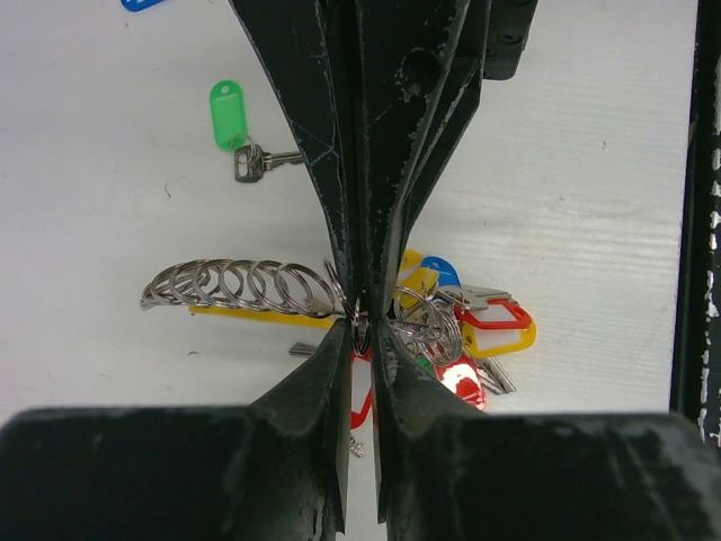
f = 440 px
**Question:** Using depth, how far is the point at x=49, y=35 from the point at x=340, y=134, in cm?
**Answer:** 33.1 cm

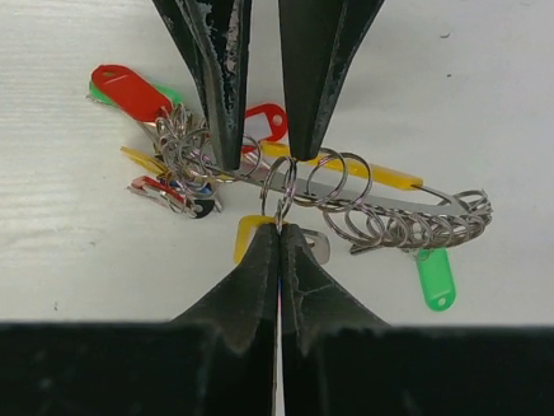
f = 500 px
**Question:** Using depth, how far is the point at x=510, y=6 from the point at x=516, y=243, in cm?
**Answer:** 15.5 cm

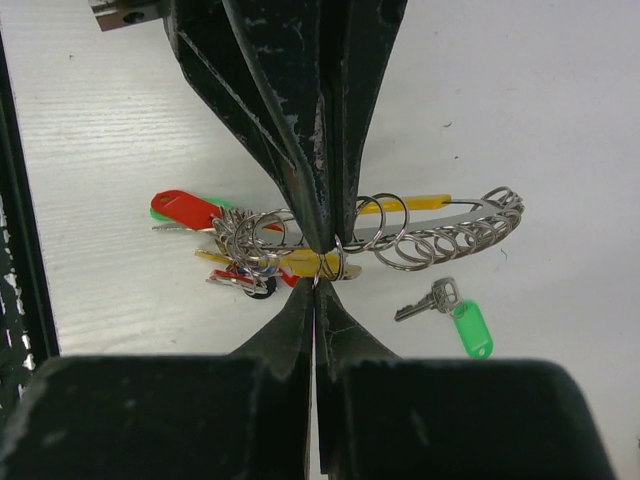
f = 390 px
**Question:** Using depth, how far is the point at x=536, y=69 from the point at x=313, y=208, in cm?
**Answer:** 27.0 cm

